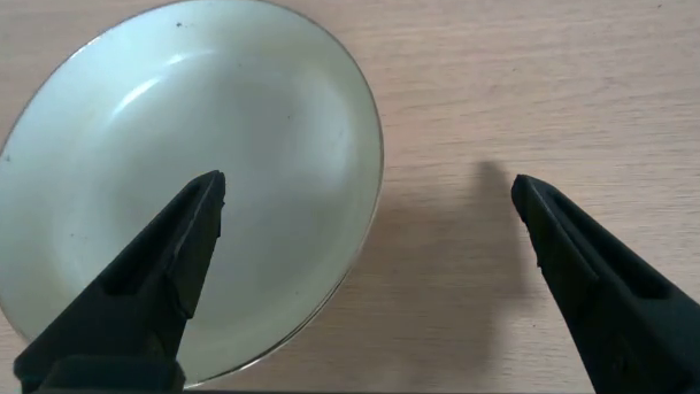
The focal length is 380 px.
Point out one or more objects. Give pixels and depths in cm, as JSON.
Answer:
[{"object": "shallow dish", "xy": [207, 125], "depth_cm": 18.7}]

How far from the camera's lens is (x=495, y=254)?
0.520ft

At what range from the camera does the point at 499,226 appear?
0.530 ft

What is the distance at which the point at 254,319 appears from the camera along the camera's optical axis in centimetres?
15.5

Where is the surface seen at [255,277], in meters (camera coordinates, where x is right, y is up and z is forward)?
(-0.041, -0.035, 0.164)

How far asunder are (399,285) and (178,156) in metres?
0.127

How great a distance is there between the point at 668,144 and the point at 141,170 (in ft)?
0.810

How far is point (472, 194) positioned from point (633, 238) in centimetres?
6.5

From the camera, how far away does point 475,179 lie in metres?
0.169

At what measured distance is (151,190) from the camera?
0.621 ft

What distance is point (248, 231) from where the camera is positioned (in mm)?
171

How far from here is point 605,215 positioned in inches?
6.27

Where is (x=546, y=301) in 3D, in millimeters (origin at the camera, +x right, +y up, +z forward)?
(78, -42, 151)

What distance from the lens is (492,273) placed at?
15.7 centimetres

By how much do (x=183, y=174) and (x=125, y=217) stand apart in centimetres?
3.7
